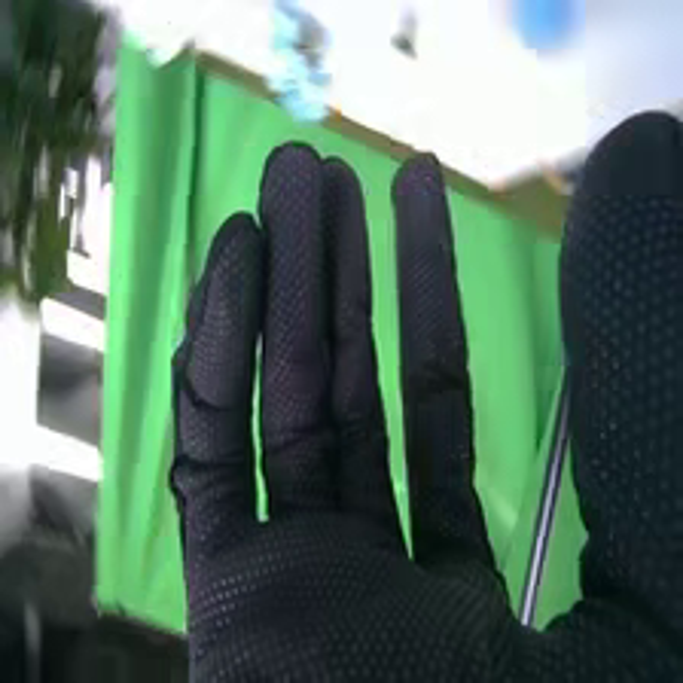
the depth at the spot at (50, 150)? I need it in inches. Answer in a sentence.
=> In this image, the depth of the spot at (50, 150) is roughly 90.4 in.
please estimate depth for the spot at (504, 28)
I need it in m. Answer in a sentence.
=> Measured from the camera, the spot at (504, 28) is 0.154 m away.
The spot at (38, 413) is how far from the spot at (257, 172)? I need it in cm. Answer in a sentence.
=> From the spot at (257, 172) to the spot at (38, 413) it is 333.4 cm.
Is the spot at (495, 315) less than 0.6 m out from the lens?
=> no
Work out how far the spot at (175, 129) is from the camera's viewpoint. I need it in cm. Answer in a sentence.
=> The spot at (175, 129) appears at a camera distance of 117.0 cm.
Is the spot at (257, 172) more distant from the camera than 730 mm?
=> yes
